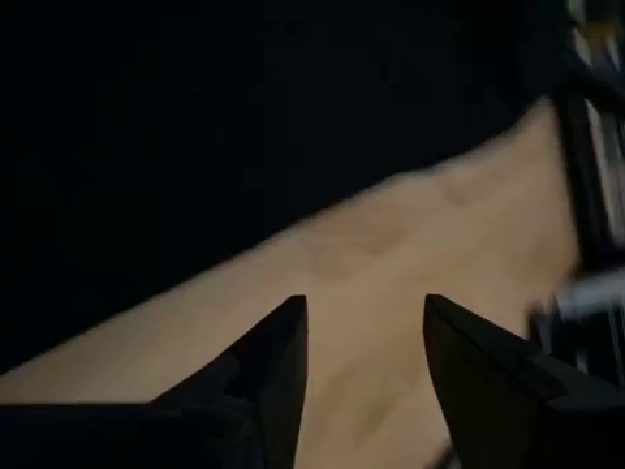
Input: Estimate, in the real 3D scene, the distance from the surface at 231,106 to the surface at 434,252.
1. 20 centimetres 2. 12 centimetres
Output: 1. 20 centimetres
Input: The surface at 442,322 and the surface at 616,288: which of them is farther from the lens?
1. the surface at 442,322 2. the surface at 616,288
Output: 2. the surface at 616,288
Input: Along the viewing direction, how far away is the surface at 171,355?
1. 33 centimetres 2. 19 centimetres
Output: 2. 19 centimetres
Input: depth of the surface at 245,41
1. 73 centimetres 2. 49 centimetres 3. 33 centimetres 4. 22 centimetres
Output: 4. 22 centimetres
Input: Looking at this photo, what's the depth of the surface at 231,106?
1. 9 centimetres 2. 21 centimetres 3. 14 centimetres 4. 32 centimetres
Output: 2. 21 centimetres
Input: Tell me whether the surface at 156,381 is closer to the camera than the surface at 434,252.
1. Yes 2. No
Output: 1. Yes
